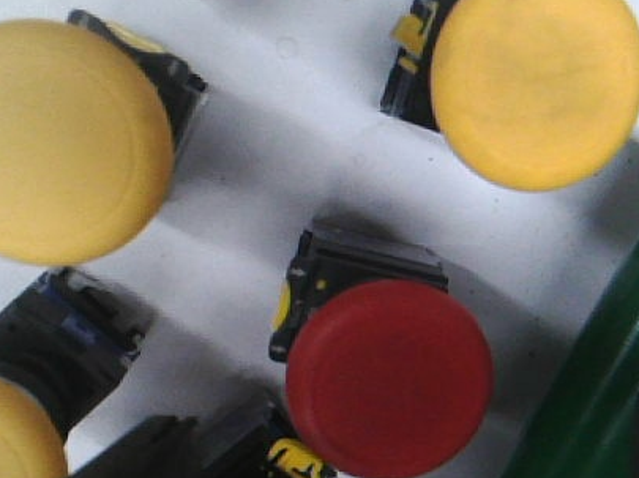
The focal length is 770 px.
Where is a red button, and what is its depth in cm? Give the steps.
Pixel: (388, 376)
Edges: (287, 380), (491, 380)
Size in pixels = 491 - 287 = 204 px
Actual size: about 3.7 cm
Depth = focal length * actual size / size in pixels = 770 * 3.7 / 204 = 14.0 cm
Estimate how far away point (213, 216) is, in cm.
20.3
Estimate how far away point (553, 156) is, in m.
0.136
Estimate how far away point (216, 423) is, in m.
0.216
